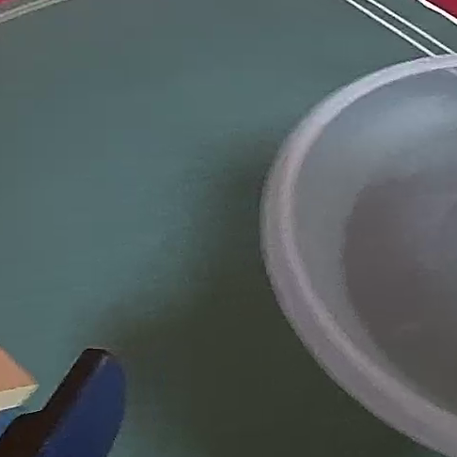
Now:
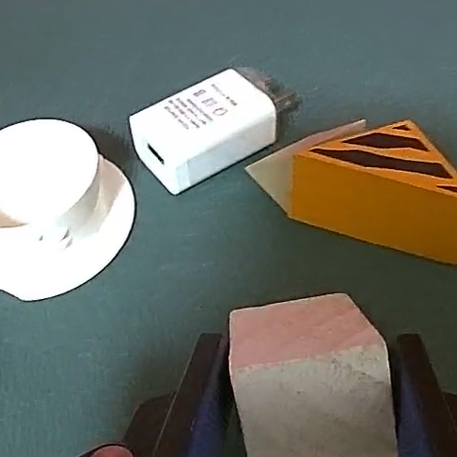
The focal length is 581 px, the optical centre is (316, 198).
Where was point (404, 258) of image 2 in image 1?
out of view
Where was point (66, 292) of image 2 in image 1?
out of view
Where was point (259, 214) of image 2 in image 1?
out of view
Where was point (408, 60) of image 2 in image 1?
out of view
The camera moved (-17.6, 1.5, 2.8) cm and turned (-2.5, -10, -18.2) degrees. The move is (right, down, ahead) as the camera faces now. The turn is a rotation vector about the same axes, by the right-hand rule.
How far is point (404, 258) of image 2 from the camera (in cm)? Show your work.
In image 1: out of view, so can't triangulate
Estimated depth ≈ 18.2 cm
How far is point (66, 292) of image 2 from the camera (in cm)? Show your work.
In image 1: out of view, so can't triangulate
Estimated depth ≈ 16.3 cm
